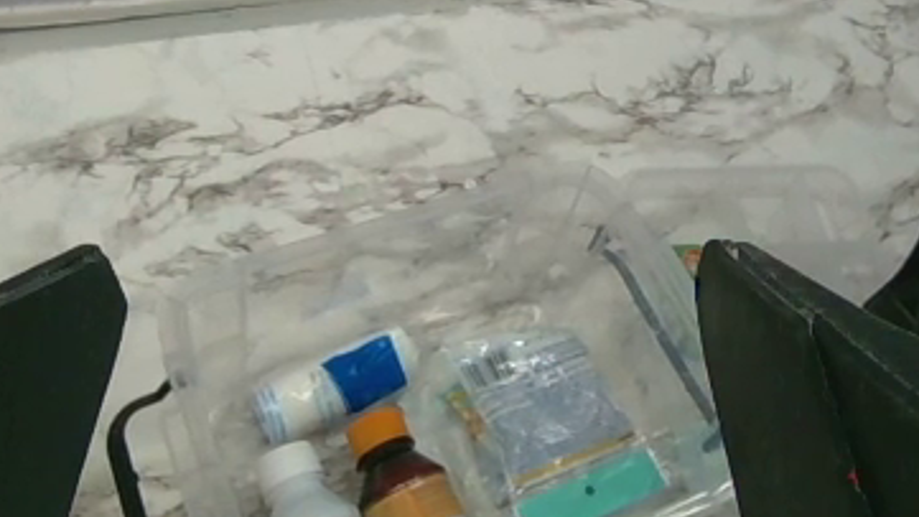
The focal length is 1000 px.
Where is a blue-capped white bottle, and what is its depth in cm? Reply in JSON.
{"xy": [301, 401], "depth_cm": 47.3}
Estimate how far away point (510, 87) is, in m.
0.65
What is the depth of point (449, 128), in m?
0.63
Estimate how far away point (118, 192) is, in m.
0.56
